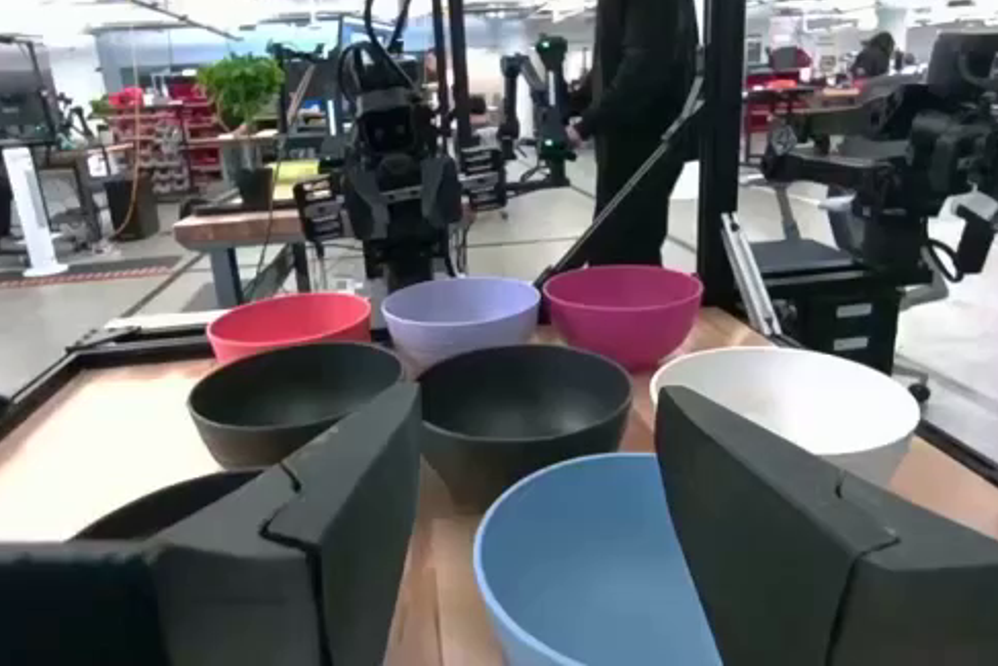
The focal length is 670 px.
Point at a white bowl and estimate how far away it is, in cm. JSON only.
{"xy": [828, 402], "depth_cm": 44.3}
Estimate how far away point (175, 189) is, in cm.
568.6
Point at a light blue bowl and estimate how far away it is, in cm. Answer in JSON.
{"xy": [583, 576], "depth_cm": 32.7}
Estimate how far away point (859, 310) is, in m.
0.83
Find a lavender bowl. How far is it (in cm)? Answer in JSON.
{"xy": [451, 328], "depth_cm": 56.1}
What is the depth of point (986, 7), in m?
4.56
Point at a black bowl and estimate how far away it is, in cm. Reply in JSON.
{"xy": [283, 392], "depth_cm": 52.9}
